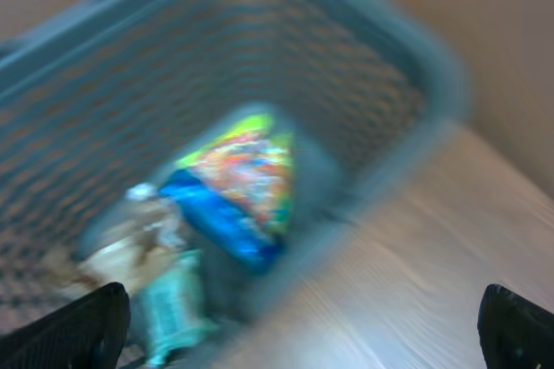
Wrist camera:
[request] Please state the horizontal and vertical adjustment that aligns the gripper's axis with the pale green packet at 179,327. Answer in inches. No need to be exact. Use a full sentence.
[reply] The alignment correction needed for the pale green packet at 179,327 in the gripper's own frame is 6 in to the left and 10 in down.
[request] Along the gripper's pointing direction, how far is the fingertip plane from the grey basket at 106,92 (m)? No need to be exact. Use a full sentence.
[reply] Moving straight along its axis, the tool tip reaches the level of the grey basket at 106,92 after 0.28 m.
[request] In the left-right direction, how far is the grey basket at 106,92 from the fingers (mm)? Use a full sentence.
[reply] To line the gripper up with the grey basket at 106,92, it needs to move 204 mm to the left.
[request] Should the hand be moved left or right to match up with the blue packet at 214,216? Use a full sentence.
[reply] With the gripper as reference, the blue packet at 214,216 sits to the left.
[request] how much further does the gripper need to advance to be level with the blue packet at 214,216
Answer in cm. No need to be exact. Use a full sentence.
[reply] The gripper's remaining advance to be level with the blue packet at 214,216 is 31 cm.
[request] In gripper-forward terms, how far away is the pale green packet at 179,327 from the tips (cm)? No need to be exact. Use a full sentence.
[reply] Measured along the approach axis, the fingertips are short of the pale green packet at 179,327 by 21 cm.
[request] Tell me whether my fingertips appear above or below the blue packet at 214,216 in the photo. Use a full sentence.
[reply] The fingertips appear below the blue packet at 214,216 in the photo.
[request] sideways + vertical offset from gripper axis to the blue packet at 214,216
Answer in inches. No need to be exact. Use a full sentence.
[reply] The in-plane displacement from the gripper axis to the blue packet at 214,216 amounts to 4 in to the left and 6 in down.
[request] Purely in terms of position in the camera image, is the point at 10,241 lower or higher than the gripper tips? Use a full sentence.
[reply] The point at 10,241 is higher in the camera image.
